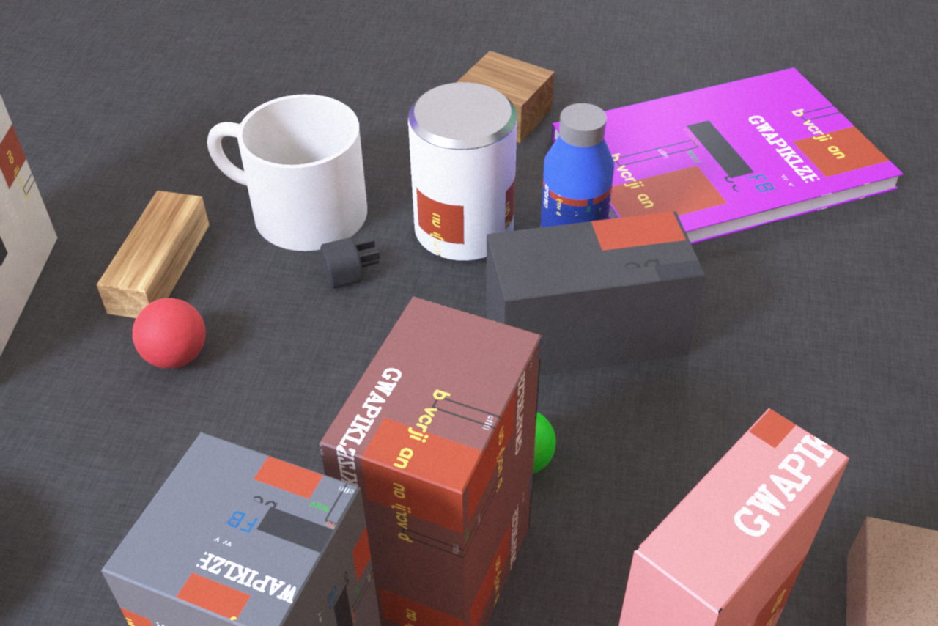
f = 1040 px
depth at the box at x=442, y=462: 43.8 cm
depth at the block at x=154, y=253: 72.7 cm
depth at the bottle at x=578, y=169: 68.5 cm
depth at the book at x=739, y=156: 82.2 cm
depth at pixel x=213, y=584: 36.6 cm
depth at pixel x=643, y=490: 62.7 cm
